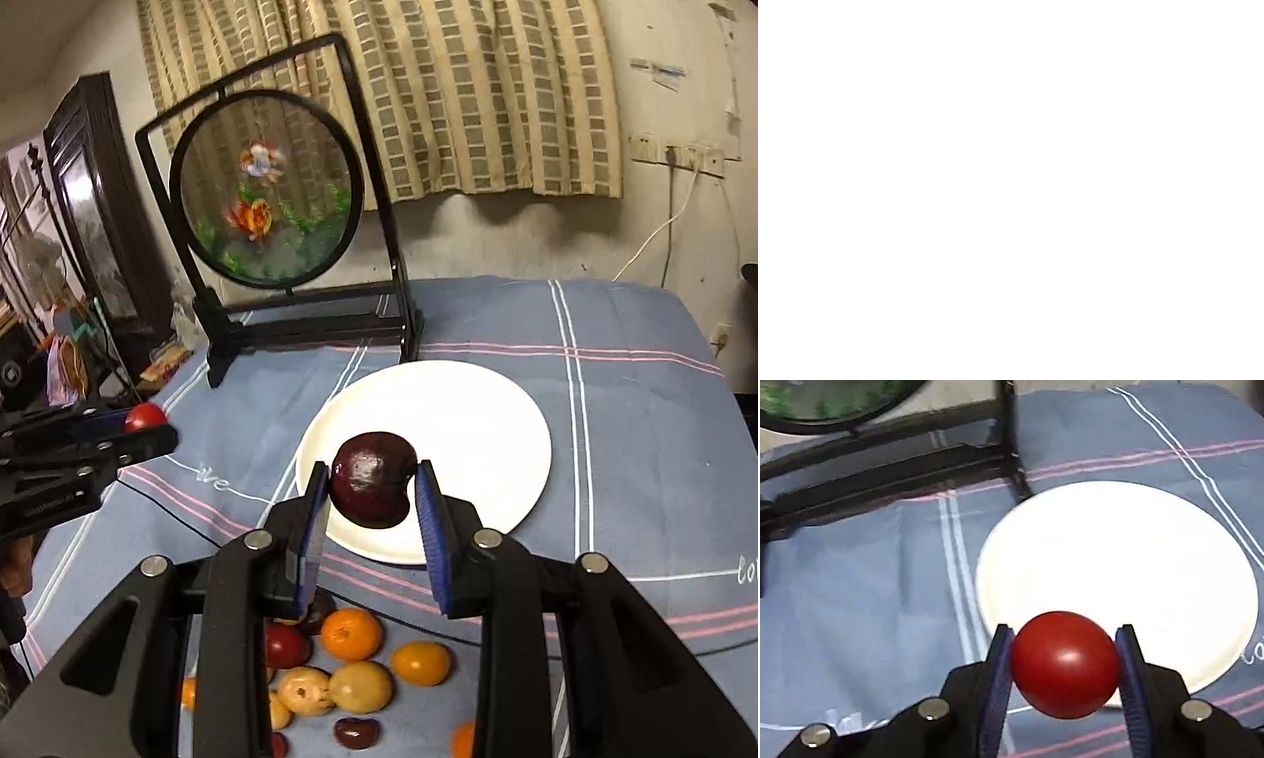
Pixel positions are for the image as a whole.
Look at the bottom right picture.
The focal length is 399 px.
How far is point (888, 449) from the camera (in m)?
0.516
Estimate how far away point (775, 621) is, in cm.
32.7
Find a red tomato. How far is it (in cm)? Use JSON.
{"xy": [1064, 664], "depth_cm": 10.1}
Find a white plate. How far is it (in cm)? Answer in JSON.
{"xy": [1180, 537], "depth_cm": 41.3}
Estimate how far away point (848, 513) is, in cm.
44.0
